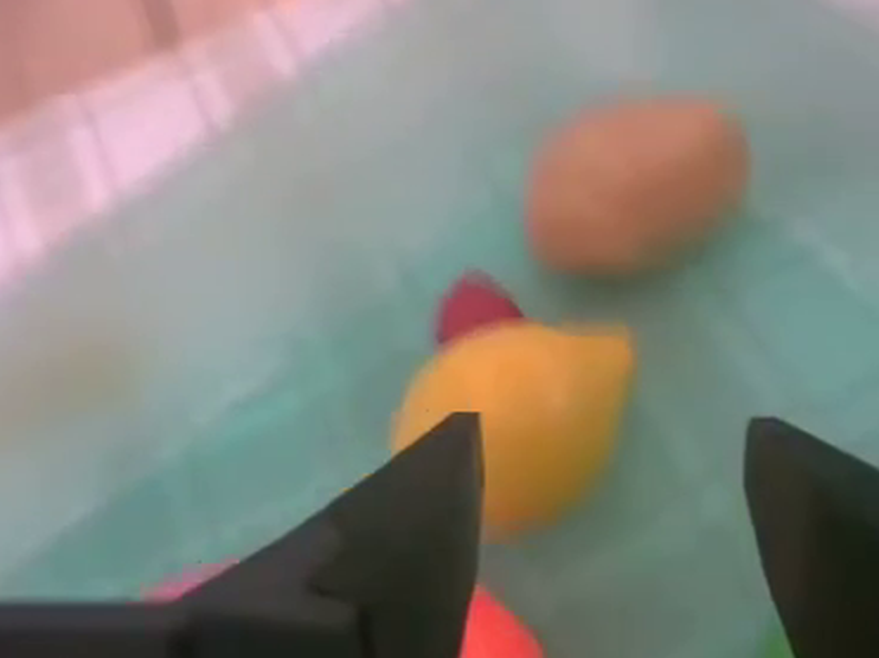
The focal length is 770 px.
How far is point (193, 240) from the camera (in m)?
0.240
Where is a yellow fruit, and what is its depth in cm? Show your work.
Position in the image: (539, 377)
Opposite edges: (457, 342), (598, 472)
Size in pixels = sqrt((598 - 457)^2 + (472 - 342)^2) = 192 px
Physical size ≈ 4.1 cm
Depth = focal length * physical size / size in pixels = 770 * 4.1 / 192 = 16.4 cm
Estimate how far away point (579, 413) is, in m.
0.157
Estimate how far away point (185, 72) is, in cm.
26.8
